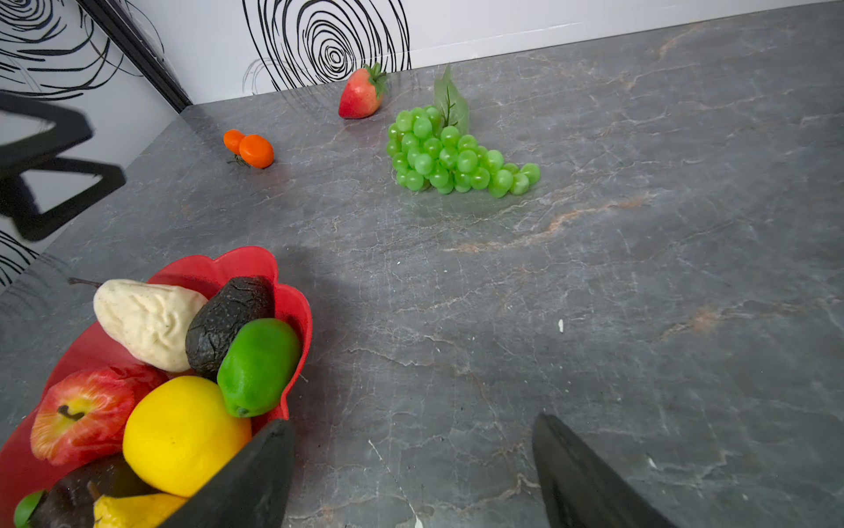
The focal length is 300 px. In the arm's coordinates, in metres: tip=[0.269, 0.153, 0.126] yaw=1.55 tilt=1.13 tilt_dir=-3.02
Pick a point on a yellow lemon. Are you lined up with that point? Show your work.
Yellow lemon: pixel (183, 437)
Spot straight below the gripper: (461, 463)
Gap right in the image ≈ -0.158 m
Gap up in the image ≈ 0.012 m
Image right, in the arm's axes = (cos(yaw), sin(yaw)) = (cos(1.55), sin(1.55)) = (0.021, 1.000)
Image up, in the arm's axes = (-sin(yaw), cos(yaw)) = (-1.000, 0.021)
Move = gap right × image right + gap up × image up = -0.158 × (0.021, 1.000) + 0.012 × (-1.000, 0.021) = (-0.015, -0.158) m
New position = tip + move = (0.269, 0.153) + (-0.015, -0.158) = (0.254, -0.005) m
Distance to move = √((-0.015)² + (-0.158)²) = 0.159 m
Lined up (within 0.02 m)? 0.159 ≥ 0.02, so no
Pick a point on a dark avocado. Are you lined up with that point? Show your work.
Dark avocado: pixel (241, 303)
Spot straight below the gripper: (461, 463)
Gap right in the image ≈ -0.156 m
Gap up in the image ≈ 0.101 m
Image right, in the arm's axes = (cos(yaw), sin(yaw)) = (cos(1.55), sin(1.55)) = (0.021, 1.000)
Image up, in the arm's axes = (-sin(yaw), cos(yaw)) = (-1.000, 0.021)
Move = gap right × image right + gap up × image up = -0.156 × (0.021, 1.000) + 0.101 × (-1.000, 0.021) = (-0.104, -0.154) m
New position = tip + move = (0.269, 0.153) + (-0.104, -0.154) = (0.165, -0.001) m
Distance to move = √((-0.104)² + (-0.154)²) = 0.186 m
Lined up (within 0.02 m)? 0.186 ≥ 0.02, so no
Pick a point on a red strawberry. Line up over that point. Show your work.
Red strawberry: pixel (361, 96)
Spot straight below the gripper: (461, 463)
Gap right in the image ≈ -0.087 m
Gap up in the image ≈ 0.393 m
Image right, in the arm's axes = (cos(yaw), sin(yaw)) = (cos(1.55), sin(1.55)) = (0.021, 1.000)
Image up, in the arm's axes = (-sin(yaw), cos(yaw)) = (-1.000, 0.021)
Move = gap right × image right + gap up × image up = -0.087 × (0.021, 1.000) + 0.393 × (-1.000, 0.021) = (-0.395, -0.079) m
New position = tip + move = (0.269, 0.153) + (-0.395, -0.079) = (-0.126, 0.074) m
Distance to move = √((-0.395)² + (-0.079)²) = 0.403 m
Lined up before moving (within 0.02 m)? 0.403 ≥ 0.02, so no
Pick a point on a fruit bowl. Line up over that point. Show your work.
Fruit bowl: pixel (203, 273)
Spot straight below the gripper: (461, 463)
Gap right in the image ≈ -0.223 m
Gap up in the image ≈ 0.144 m
Image right, in the arm's axes = (cos(yaw), sin(yaw)) = (cos(1.55), sin(1.55)) = (0.021, 1.000)
Image up, in the arm's axes = (-sin(yaw), cos(yaw)) = (-1.000, 0.021)
Move = gap right × image right + gap up × image up = -0.223 × (0.021, 1.000) + 0.144 × (-1.000, 0.021) = (-0.149, -0.220) m
New position = tip + move = (0.269, 0.153) + (-0.149, -0.220) = (0.120, -0.067) m
Distance to move = √((-0.149)² + (-0.220)²) = 0.266 m
Lined up before moving (within 0.02 m)? 0.266 ≥ 0.02, so no
